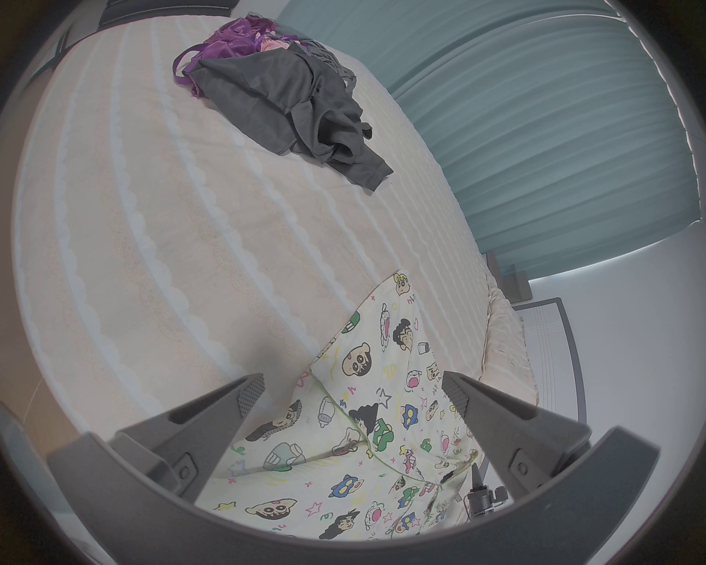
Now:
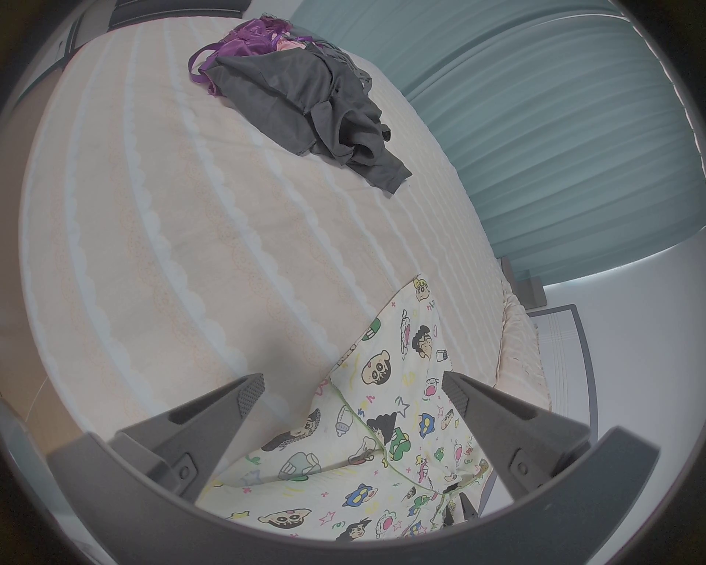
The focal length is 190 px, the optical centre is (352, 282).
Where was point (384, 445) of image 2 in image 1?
[367, 435]
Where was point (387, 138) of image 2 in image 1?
[369, 136]
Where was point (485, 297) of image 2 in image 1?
[469, 291]
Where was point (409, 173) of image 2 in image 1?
[390, 171]
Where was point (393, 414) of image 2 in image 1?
[374, 405]
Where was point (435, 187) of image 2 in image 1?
[419, 184]
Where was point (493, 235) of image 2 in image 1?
[478, 231]
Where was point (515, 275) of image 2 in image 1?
[500, 270]
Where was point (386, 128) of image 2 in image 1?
[367, 126]
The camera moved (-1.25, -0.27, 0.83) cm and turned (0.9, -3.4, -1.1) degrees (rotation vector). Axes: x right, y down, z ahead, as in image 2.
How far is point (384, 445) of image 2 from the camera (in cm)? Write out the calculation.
Match in image 1: (367, 435)
Lens distortion: too large to triangulate
Estimated depth ~ 19.0 cm
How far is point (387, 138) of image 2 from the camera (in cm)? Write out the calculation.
Match in image 1: (369, 136)
Lens distortion: too large to triangulate
Estimated depth ~ 34.3 cm
